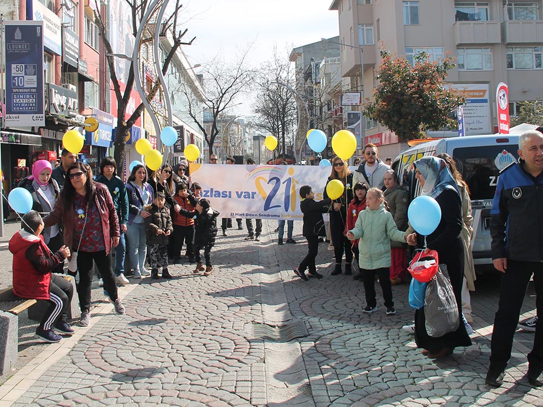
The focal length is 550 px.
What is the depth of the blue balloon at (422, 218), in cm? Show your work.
Opposite edges: (424, 195), (424, 236)
Actual span ≈ 33.2 cm
Apparent span = 236 - 195 = 41 px
Distance from the camera = focal length * actual span / apparent span = 550 * 33.2 / 41 = 445.4 cm
